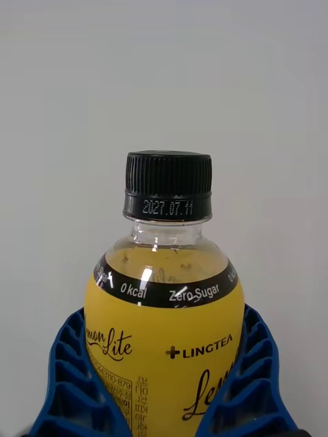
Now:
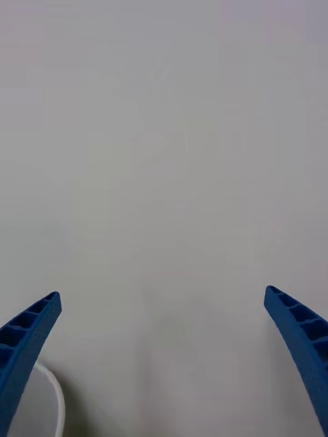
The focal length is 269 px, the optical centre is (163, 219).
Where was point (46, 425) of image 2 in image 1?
out of view
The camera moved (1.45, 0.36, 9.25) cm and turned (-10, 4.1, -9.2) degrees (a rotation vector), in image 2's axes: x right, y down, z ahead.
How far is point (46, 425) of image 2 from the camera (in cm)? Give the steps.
Same point in image 1: out of view, so can't triangulate
Depth ≈ 27.0 cm
